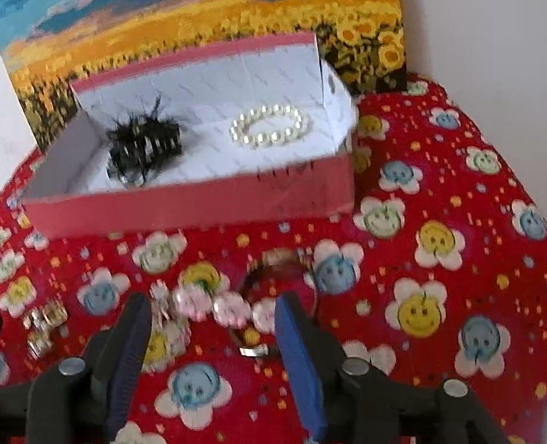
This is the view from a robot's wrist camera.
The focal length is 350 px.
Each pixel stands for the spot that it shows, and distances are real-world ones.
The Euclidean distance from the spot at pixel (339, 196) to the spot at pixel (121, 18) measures 30 cm.
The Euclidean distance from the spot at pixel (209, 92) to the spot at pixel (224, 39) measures 6 cm.
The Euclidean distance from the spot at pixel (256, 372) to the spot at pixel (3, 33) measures 48 cm.
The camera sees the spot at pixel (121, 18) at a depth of 31 cm.
